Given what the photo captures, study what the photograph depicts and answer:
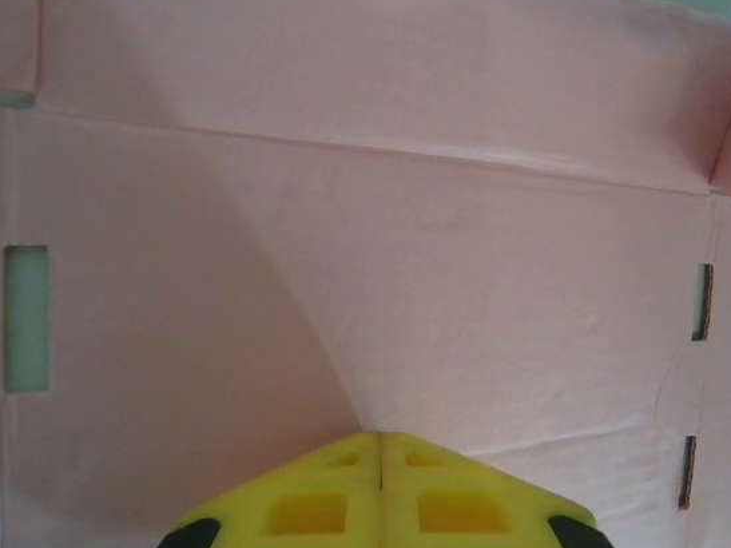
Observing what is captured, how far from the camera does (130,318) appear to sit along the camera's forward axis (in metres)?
0.075

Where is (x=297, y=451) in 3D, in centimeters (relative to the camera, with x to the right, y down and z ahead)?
(-1.1, 3.0, 8.9)

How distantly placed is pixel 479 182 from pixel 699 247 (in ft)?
0.221

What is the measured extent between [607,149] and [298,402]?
0.270ft

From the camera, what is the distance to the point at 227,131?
0.078m

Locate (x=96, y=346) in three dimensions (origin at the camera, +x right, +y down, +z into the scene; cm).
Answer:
(-3.8, 1.0, 7.4)

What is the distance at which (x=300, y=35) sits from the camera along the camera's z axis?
0.265ft

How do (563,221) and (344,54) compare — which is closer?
(344,54)

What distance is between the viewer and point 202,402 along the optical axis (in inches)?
3.18

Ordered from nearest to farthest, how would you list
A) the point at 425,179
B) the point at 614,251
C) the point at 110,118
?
the point at 110,118
the point at 425,179
the point at 614,251

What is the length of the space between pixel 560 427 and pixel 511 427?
0.014 metres

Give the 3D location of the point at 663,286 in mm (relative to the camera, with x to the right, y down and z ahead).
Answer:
(70, 3, 122)

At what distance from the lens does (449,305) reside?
9.8 cm

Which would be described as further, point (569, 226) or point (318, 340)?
point (569, 226)

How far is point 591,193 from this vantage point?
0.360 ft

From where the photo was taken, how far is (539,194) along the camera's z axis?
4.09 inches

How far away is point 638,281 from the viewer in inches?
4.65

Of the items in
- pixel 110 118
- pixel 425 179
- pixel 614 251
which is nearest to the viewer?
pixel 110 118

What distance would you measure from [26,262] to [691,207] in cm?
13.5

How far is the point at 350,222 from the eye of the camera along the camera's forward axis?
8.9 cm

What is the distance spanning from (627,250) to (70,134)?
0.109 m
